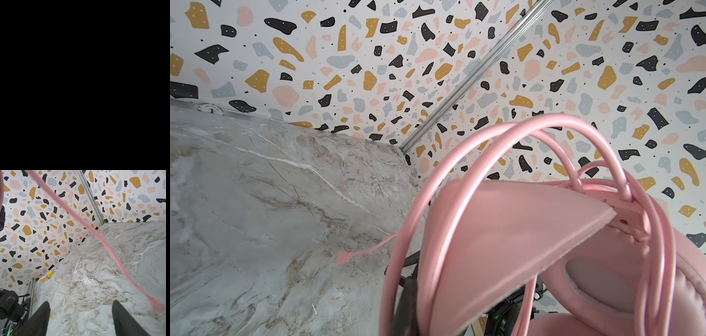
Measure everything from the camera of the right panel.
Give the depth of the point at [280, 130] relative to the camera. Answer in mm. 529
Could you tell me how far apart the point at [691, 61] and the point at [602, 215] really are in mm? 818
Now determine: the table seen at [214, 215] or the point at [260, 208], which is farther from the camera? point at [260, 208]
How far back from the lens is the point at [691, 61] in mm? 598
Who's closer to the camera, the point at [305, 56] or the point at [602, 215]? point at [602, 215]
Give me the depth of the point at [343, 258]. Answer in mm. 470
